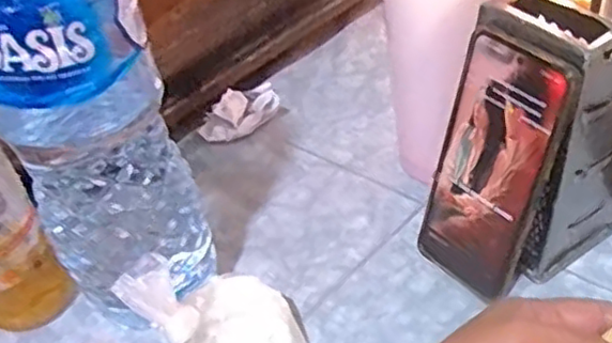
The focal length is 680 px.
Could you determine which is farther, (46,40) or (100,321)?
(100,321)

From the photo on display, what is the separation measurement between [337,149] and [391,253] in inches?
4.82

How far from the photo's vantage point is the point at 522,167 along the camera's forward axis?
0.394 m

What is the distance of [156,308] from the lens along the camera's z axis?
39.3 centimetres

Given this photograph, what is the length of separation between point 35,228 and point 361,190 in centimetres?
22.3

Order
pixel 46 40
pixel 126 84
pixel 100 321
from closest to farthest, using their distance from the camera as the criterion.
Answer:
1. pixel 46 40
2. pixel 126 84
3. pixel 100 321

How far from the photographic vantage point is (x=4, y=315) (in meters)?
0.471

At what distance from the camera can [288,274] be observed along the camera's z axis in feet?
1.591

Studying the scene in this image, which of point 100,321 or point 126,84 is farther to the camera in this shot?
point 100,321

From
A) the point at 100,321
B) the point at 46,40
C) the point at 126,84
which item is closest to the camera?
the point at 46,40

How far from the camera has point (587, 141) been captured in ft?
1.297

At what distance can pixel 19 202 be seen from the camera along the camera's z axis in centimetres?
43.0

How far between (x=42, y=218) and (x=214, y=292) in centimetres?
10.4

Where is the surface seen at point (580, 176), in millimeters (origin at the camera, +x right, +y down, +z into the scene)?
(172, 3, 408)

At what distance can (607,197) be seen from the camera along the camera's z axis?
0.440 m

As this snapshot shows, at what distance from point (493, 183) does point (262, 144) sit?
240 mm

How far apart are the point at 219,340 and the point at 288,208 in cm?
14.4

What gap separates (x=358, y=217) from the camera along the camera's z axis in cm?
51.8

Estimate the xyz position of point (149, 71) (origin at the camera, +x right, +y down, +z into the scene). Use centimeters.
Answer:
(-7.8, -5.1, 38.8)

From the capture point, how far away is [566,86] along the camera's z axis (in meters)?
0.361

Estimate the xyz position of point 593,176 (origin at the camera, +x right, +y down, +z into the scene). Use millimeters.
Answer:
(184, 3, 417)

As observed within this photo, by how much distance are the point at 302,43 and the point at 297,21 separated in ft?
0.085
